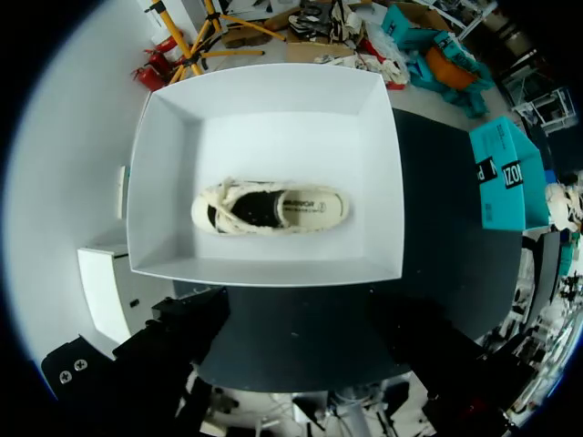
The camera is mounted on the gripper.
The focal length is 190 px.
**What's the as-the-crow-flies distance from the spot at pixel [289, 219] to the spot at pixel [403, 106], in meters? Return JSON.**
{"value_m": 1.473}

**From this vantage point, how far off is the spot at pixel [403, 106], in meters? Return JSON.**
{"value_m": 1.129}

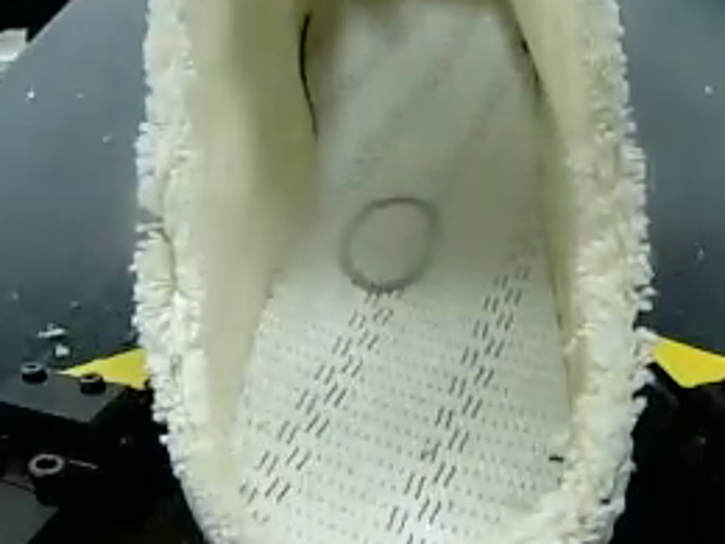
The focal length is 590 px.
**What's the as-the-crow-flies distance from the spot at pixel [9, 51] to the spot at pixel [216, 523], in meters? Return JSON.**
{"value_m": 2.045}

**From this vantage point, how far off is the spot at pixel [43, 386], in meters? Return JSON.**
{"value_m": 0.081}

